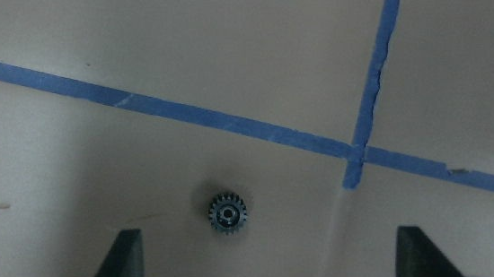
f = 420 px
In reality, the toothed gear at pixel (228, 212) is 2 cm wide.
